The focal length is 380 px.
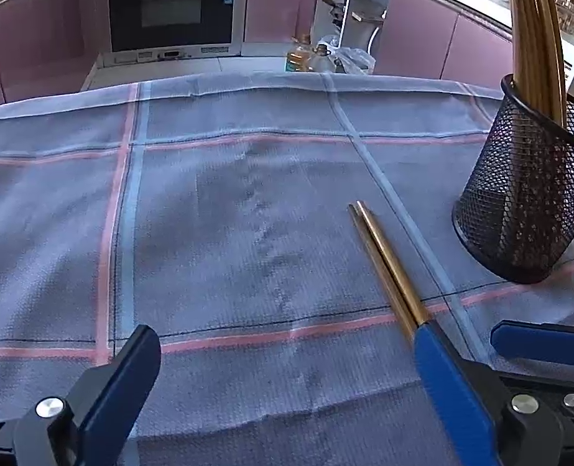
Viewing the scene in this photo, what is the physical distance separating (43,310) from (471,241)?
23.2 centimetres

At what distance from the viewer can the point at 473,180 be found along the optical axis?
8.34 inches

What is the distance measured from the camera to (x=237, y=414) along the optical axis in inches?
5.23

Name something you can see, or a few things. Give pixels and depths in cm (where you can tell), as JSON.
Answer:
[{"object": "blue-grey tablecloth", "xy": [221, 222], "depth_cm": 20.2}, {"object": "black mesh holder", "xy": [536, 191]}]

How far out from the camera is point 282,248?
0.20 metres

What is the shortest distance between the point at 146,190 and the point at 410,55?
118.6 centimetres

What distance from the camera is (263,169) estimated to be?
238 millimetres

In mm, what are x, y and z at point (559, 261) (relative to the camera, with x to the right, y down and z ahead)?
(185, 20, 212)

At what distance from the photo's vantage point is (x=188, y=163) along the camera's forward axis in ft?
0.76

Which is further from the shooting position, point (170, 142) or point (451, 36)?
point (451, 36)

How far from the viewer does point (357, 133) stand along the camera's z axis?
287mm

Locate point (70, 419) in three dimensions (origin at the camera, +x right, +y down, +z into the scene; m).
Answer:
(-0.047, 0.041, 0.066)

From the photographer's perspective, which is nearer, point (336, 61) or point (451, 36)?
point (451, 36)

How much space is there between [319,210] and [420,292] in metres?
0.07

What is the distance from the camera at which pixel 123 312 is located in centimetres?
15.7

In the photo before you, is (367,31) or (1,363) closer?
(1,363)

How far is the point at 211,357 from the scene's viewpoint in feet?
0.49
